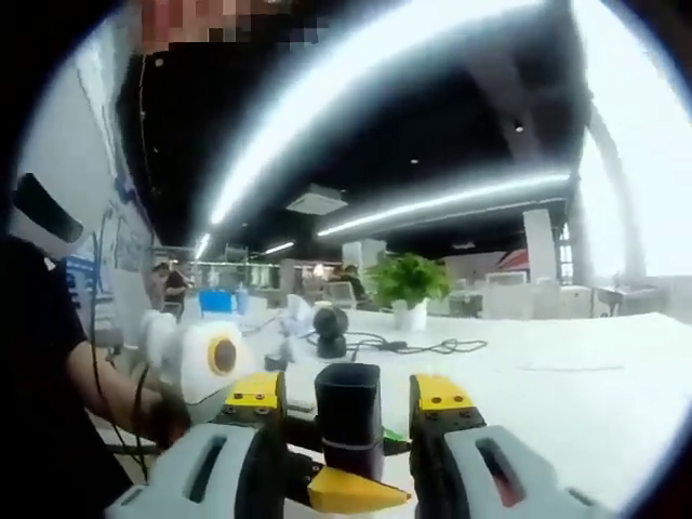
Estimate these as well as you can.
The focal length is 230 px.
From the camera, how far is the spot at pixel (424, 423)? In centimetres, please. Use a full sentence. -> In this image, the depth of the spot at pixel (424, 423) is roughly 6.2 cm.
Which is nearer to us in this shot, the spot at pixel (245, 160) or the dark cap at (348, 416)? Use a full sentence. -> Of the two, the spot at pixel (245, 160) and the dark cap at (348, 416), the one nearest the camera is the dark cap at (348, 416).
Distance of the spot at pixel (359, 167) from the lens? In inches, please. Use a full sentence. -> The camera sees the spot at pixel (359, 167) at a depth of 119.2 in.
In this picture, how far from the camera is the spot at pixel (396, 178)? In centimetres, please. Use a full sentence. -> The distance from the camera to the spot at pixel (396, 178) is 332.3 cm.
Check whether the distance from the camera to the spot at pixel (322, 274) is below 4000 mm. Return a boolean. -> false
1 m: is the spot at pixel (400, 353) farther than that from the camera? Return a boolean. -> false
